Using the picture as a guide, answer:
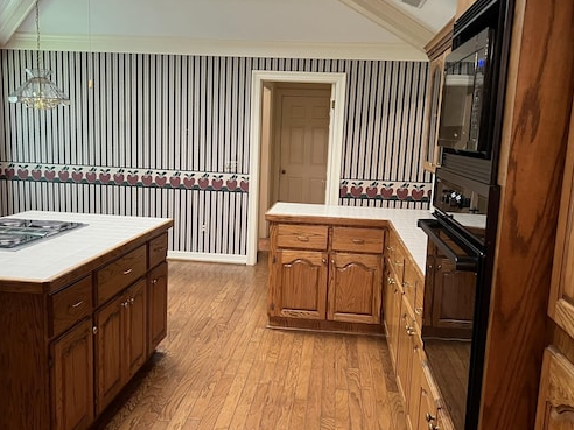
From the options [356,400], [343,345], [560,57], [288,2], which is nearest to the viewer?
[560,57]

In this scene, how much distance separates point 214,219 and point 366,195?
5.68 feet

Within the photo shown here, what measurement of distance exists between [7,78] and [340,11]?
3810 mm

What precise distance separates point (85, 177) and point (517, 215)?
5617mm

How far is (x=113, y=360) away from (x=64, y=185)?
398cm

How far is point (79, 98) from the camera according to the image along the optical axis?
5.81m

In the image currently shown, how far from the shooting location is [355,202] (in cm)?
573

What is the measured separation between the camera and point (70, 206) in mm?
6045

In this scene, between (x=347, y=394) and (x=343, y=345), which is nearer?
(x=347, y=394)

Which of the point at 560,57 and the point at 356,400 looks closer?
the point at 560,57

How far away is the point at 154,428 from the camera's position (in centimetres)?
259

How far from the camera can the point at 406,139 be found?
5555mm

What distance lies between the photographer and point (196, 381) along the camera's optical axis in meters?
3.10

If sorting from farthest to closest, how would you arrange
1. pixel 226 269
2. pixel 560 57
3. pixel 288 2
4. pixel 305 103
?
pixel 305 103, pixel 226 269, pixel 288 2, pixel 560 57

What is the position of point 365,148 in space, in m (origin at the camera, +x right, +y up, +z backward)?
(0.84, 0.71, -5.62)

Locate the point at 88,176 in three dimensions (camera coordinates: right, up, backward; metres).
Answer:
(-2.29, 0.44, -5.95)

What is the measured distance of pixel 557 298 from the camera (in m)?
1.05

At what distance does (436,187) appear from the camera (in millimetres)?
1933

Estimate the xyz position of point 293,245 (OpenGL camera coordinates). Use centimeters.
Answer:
(5, -22, -381)

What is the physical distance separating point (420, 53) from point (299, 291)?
2921 millimetres

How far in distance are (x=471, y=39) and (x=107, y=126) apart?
5109mm

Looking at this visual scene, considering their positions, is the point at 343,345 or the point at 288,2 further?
the point at 288,2

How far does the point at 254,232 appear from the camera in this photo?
5.92 metres
